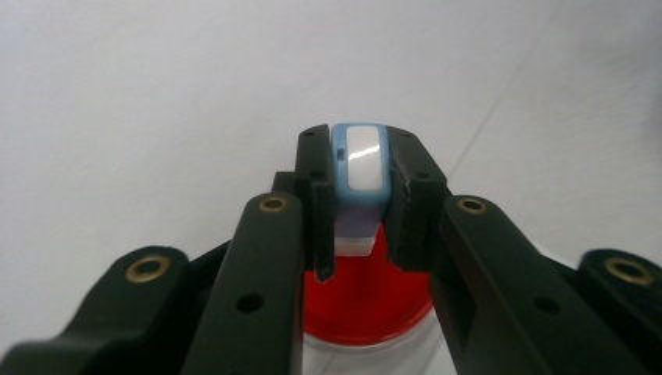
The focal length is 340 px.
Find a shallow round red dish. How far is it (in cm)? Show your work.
Position in the image: (364, 308)
Endpoints: (341, 258), (387, 339)
Size in pixels = √((387 − 341)² + (339 − 258)²) = 93 px
Physical size ≈ 3.3 cm
Depth = focal length × physical size ÷ size in pixels = 340 × 3.3 ÷ 93 = 12.1 cm
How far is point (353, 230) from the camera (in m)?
0.106
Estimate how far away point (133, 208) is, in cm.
15.1
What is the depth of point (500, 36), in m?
0.210
